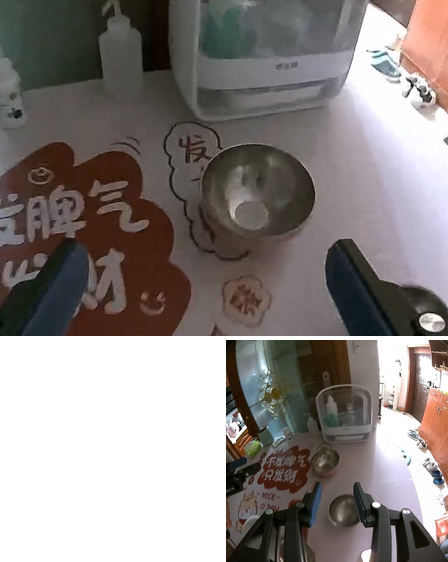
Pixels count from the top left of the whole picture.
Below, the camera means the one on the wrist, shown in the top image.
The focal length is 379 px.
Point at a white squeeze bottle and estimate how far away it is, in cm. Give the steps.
Position in the image: (119, 58)
Edges: (99, 50), (141, 48)
Apparent span = sqrt((141 - 99)**2 + (50 - 48)**2) = 42 px
Physical span ~ 6.1 cm
Depth = focal length * physical span / apparent span = 379 * 6.1 / 42 = 55.0 cm
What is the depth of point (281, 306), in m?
0.357
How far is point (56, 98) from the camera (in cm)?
57.3
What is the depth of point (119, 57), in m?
0.524
